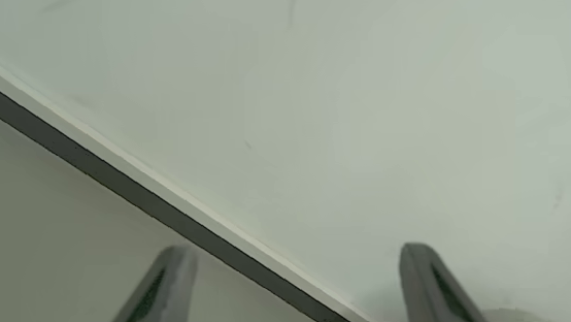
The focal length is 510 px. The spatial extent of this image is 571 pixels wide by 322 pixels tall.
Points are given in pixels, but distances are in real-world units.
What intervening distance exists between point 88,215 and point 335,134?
332 mm

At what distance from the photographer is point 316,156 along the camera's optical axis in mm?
646

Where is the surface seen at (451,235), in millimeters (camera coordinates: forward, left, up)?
(704, -233, -106)

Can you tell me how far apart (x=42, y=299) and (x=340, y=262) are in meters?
0.413

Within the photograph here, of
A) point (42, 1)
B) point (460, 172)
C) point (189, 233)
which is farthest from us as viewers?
point (189, 233)

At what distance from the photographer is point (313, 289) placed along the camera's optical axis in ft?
2.570

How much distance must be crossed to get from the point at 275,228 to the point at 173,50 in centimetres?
29.4

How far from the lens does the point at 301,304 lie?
31.37 inches

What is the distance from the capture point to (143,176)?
0.682m

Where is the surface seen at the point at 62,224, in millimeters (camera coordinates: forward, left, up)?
(609, 274, -78)

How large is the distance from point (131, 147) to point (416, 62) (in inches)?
14.82

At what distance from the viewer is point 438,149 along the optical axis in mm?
623

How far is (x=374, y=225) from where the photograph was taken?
2.321 ft

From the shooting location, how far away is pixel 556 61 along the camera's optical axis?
0.545 metres

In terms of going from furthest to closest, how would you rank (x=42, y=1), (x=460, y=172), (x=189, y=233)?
(x=189, y=233)
(x=460, y=172)
(x=42, y=1)

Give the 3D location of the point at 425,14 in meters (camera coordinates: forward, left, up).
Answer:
(0.531, -0.144, 0.151)

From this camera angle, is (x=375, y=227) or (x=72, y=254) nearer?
(x=72, y=254)

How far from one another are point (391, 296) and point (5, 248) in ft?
1.804

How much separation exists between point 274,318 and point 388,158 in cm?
30.0

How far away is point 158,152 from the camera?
2.196 feet

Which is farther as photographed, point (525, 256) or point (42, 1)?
point (525, 256)

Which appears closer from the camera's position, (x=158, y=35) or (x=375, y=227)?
(x=158, y=35)

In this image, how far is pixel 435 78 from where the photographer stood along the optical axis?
0.570m
